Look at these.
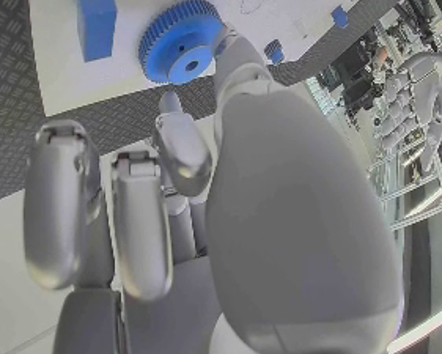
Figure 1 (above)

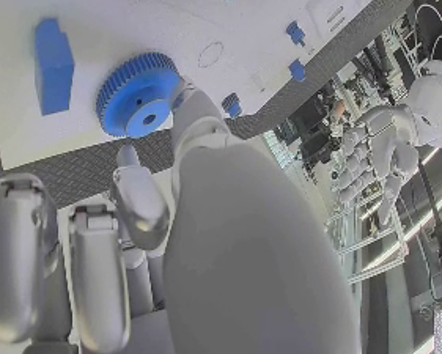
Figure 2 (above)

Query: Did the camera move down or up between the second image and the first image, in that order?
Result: Down
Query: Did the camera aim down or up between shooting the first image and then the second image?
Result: Up
